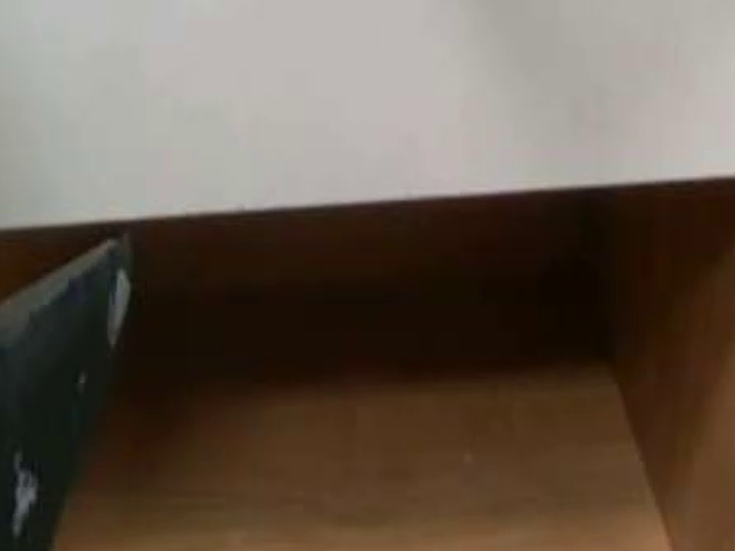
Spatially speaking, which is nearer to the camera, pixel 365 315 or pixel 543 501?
pixel 543 501

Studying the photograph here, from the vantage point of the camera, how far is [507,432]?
52.8cm

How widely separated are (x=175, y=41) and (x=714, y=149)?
0.611 ft

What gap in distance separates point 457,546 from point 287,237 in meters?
0.266

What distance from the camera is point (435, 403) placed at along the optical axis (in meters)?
0.555

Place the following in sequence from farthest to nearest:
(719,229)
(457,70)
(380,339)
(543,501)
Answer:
1. (380,339)
2. (543,501)
3. (719,229)
4. (457,70)

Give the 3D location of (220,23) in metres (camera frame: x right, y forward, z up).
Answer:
(-0.048, 0.260, 0.062)

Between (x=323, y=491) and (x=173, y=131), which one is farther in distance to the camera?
(x=323, y=491)

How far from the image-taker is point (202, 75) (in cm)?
26.7

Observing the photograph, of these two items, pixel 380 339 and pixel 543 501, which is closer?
pixel 543 501

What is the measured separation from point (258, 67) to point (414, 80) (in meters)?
0.052

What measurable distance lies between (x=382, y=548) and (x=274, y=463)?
94 millimetres

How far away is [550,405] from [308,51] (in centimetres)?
33.9

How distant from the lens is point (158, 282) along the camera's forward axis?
2.222ft

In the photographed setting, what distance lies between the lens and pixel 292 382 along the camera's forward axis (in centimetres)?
58.6

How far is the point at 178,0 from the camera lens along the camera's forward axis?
0.842ft

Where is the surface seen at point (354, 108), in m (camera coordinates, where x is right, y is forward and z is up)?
(-0.004, 0.271, 0.043)

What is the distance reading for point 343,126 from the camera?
27.4 cm

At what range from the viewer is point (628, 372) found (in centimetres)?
52.1

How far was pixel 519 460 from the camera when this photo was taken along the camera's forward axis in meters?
0.510

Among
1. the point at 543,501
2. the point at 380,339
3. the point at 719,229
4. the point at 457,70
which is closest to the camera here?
the point at 457,70

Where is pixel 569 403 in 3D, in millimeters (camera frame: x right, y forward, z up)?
(138, 543, -65)

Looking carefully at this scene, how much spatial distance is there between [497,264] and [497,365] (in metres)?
0.101
